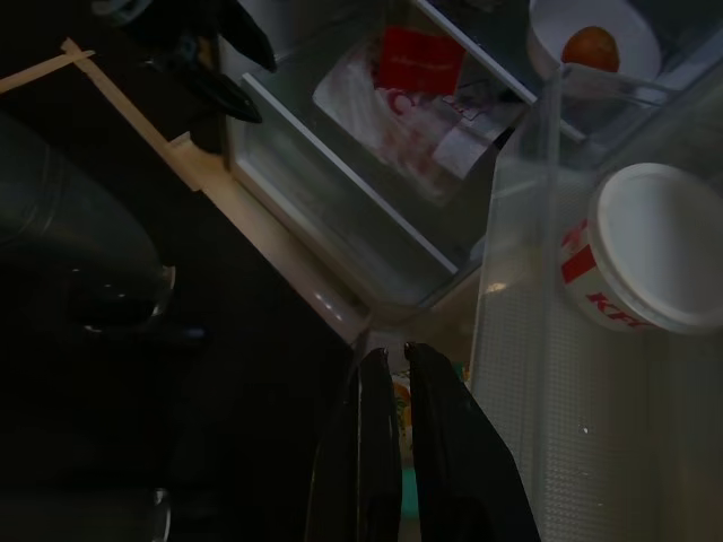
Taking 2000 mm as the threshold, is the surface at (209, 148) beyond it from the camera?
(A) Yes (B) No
(B)
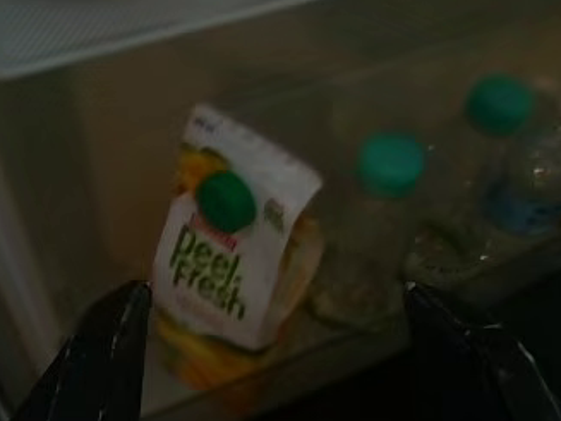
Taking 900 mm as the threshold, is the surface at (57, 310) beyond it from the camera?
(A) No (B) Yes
(A)
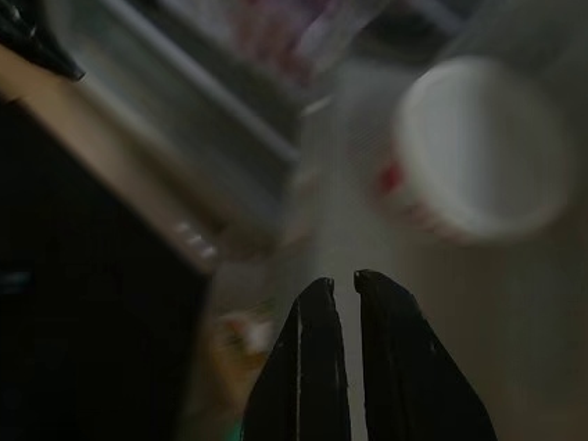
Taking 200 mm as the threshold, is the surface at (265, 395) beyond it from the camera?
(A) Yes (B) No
(B)
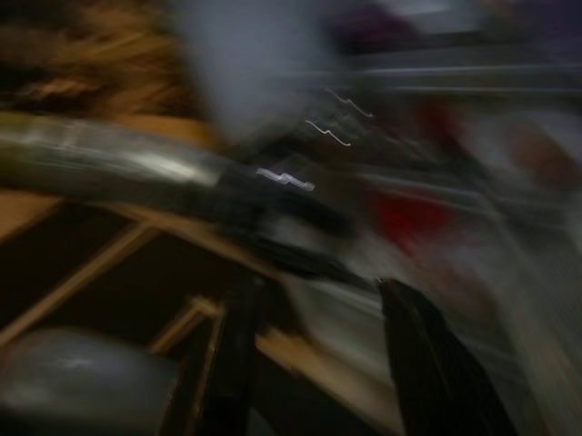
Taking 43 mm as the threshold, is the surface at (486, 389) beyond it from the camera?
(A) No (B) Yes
(B)
